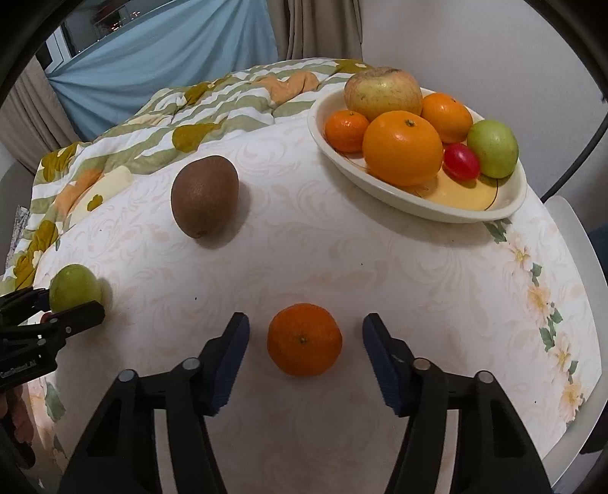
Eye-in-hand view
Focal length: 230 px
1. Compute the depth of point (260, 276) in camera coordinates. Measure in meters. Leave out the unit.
0.142
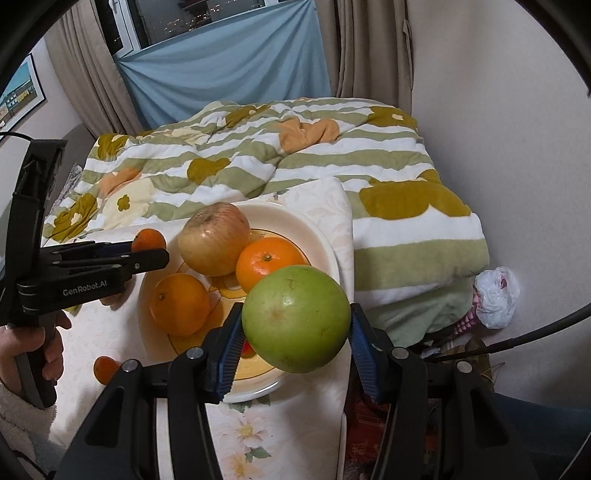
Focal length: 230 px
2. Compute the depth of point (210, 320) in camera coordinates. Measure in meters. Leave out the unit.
0.197
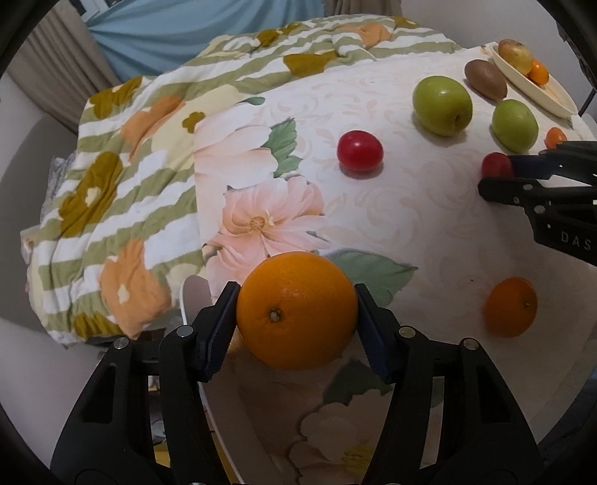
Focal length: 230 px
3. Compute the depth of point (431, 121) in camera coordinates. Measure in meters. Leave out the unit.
0.144
